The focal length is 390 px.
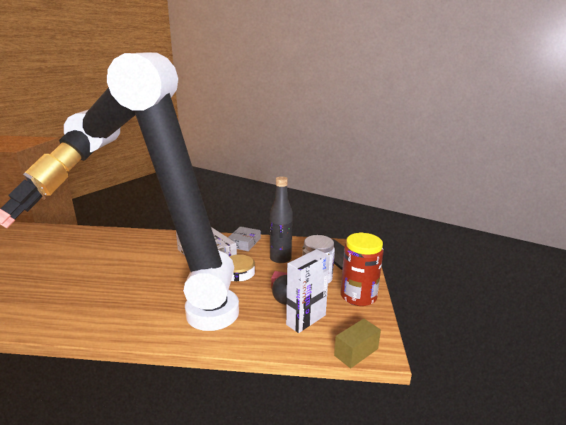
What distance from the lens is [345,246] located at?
864mm

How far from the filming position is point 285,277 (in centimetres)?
86.3

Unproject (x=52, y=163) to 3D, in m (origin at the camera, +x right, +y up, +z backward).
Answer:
(-0.482, 0.103, -0.806)

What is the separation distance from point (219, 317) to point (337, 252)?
16.76 inches

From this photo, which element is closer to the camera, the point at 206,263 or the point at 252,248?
the point at 206,263

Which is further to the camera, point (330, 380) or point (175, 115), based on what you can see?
point (330, 380)

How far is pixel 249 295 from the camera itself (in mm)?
913

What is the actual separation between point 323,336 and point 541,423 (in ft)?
4.820

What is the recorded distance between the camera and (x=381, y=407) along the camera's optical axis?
66.79 inches

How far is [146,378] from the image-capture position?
1827mm

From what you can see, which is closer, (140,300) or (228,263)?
(228,263)

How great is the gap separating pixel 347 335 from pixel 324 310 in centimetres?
12.1

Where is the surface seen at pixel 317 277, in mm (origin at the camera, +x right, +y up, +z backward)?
(69, -131, -779)

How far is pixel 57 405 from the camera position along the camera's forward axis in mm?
1685

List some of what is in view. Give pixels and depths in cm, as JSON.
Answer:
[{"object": "box", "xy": [245, 238], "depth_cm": 111.5}, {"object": "bottle", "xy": [281, 224], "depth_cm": 100.2}, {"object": "can", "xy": [243, 268], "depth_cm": 95.6}, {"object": "jar", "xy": [361, 269], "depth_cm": 83.4}]

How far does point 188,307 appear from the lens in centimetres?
81.2

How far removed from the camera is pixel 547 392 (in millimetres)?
1781

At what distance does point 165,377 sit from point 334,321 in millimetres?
1326
